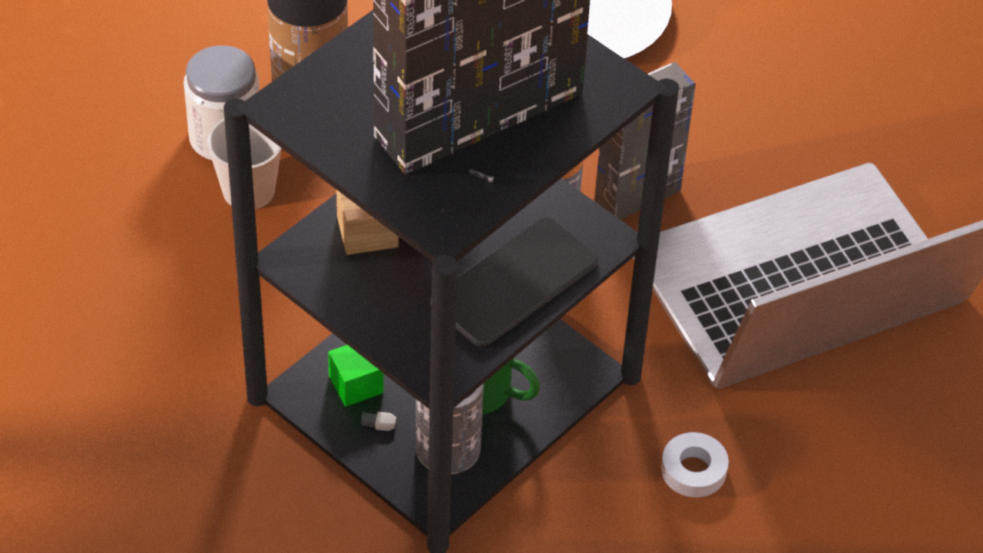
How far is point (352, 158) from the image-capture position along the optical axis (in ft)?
6.976

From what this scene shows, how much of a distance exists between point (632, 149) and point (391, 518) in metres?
0.483

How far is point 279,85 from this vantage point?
2179 mm

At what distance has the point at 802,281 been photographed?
8.550 feet

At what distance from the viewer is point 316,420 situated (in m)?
2.477

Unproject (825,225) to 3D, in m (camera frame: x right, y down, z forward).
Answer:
(0.366, -0.056, 2.658)

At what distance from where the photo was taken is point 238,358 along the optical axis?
8.315ft

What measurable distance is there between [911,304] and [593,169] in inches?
15.70

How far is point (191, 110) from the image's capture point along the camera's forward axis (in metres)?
2.656

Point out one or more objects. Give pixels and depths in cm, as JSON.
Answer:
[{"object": "phone", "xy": [519, 279], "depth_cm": 231.3}, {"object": "laptop", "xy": [800, 250], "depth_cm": 263.4}]

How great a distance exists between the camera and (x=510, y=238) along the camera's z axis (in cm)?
235.6

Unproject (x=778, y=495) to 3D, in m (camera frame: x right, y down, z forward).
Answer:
(0.290, 0.222, 2.447)

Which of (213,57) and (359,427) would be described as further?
(213,57)

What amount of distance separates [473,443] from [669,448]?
0.666 ft

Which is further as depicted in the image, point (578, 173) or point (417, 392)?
point (578, 173)

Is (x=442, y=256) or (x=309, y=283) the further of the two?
(x=309, y=283)

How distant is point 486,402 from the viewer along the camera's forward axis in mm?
2473

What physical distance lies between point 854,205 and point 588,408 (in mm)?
412
